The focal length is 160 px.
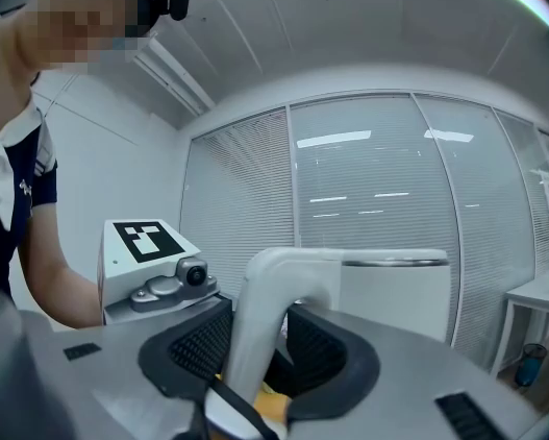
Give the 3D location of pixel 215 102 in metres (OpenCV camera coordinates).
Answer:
(-0.622, -1.274, 1.398)

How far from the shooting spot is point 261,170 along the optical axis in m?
1.12

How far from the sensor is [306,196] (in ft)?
3.24

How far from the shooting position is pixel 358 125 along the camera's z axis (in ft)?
3.09

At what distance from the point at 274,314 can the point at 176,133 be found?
6.967ft

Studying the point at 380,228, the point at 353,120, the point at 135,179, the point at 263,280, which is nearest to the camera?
the point at 263,280

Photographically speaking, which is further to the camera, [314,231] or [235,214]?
[235,214]

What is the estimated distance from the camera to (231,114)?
1285 mm

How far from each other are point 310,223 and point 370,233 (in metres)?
0.35

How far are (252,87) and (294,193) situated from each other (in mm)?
1211

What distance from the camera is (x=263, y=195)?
3.547 ft

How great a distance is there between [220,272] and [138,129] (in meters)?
1.57

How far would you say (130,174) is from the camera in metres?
1.05

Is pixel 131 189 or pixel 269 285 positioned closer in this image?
pixel 269 285

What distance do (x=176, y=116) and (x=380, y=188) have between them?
2215 millimetres

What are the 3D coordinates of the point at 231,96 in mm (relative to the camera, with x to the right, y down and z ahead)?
(-419, -1272, 1334)

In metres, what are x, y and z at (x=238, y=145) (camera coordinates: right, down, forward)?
(-0.299, -0.625, 1.219)

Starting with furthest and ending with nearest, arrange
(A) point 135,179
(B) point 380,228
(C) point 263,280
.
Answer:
(A) point 135,179, (B) point 380,228, (C) point 263,280

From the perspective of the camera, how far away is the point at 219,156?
49.73 inches

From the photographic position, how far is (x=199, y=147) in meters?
1.36

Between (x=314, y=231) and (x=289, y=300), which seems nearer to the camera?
(x=289, y=300)

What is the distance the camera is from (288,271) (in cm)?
9.3

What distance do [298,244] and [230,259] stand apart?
491 millimetres
